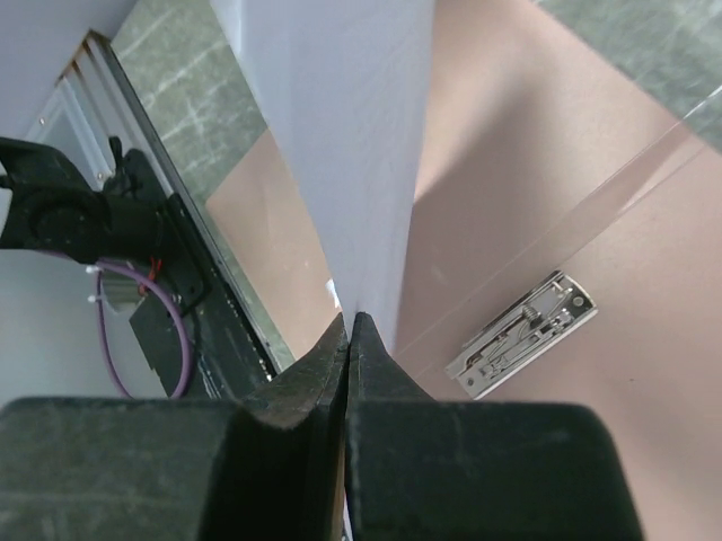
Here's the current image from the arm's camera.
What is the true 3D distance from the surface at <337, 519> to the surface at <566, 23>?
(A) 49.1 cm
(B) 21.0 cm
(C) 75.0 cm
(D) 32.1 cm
(D)
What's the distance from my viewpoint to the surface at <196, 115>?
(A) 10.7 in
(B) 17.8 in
(B)
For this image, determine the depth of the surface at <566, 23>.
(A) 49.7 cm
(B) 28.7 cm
(B)
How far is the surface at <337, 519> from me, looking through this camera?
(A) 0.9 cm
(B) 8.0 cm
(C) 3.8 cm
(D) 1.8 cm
(B)
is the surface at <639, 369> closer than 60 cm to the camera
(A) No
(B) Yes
(B)
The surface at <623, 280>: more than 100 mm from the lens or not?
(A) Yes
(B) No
(A)
